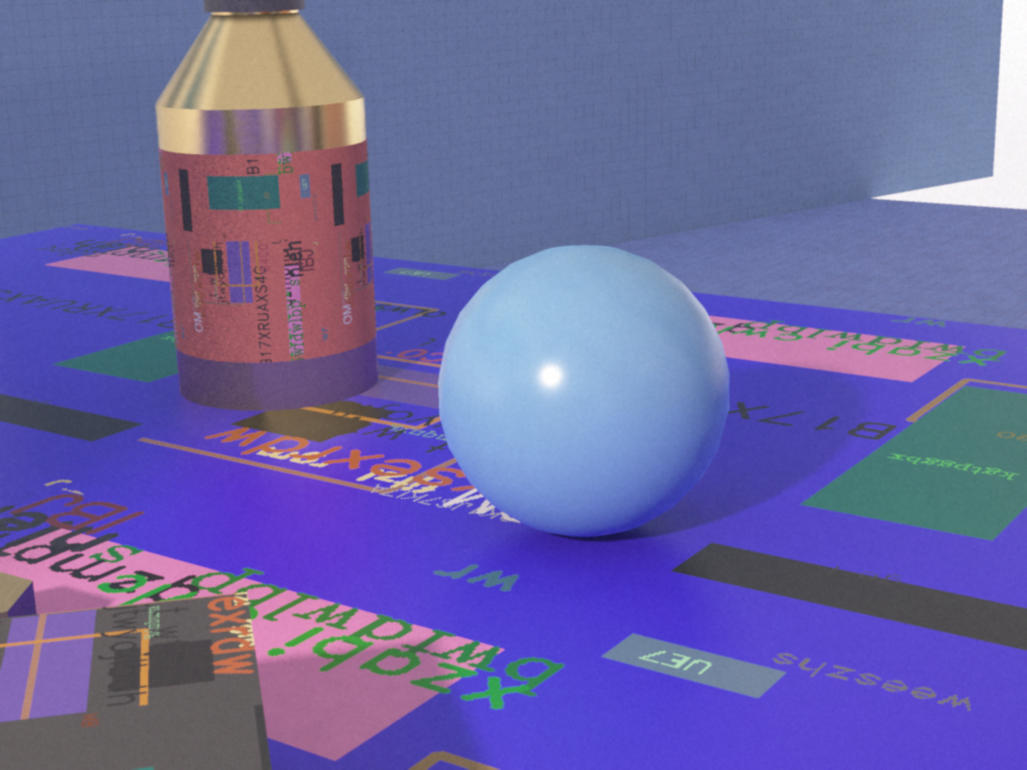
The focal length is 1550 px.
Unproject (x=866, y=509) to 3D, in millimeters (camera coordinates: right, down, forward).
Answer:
(85, 30, 372)

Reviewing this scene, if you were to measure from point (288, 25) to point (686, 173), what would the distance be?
398.6cm

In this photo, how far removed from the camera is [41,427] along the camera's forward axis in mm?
454

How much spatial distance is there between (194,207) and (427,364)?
0.099m

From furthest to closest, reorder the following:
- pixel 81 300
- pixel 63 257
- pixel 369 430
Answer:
pixel 63 257 → pixel 81 300 → pixel 369 430

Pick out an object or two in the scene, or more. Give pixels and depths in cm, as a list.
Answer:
- bottle (267, 215): 44.9 cm

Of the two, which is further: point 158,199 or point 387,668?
point 158,199

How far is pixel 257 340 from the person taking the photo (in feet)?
1.507

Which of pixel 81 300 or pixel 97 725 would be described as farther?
pixel 81 300

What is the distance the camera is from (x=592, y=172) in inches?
163.38

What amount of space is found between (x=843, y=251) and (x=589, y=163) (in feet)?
2.330

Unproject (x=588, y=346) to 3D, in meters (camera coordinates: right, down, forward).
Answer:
(0.016, -0.008, 0.324)

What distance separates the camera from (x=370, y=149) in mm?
3694

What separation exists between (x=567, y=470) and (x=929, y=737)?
0.316ft

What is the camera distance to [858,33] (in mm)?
4713

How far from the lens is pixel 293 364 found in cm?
46.3

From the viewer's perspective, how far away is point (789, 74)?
4.556 meters

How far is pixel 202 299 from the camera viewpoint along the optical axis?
46.1 cm
